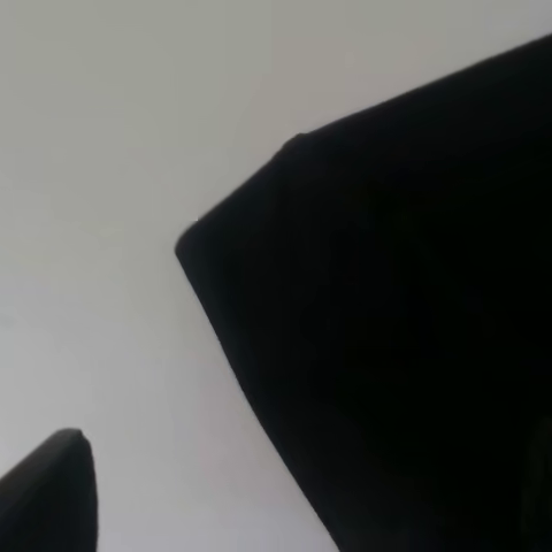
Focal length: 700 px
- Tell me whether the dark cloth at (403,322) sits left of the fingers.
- No
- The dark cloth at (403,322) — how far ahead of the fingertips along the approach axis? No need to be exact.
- Measured along the approach axis, the fingertips are short of the dark cloth at (403,322) by 8cm.
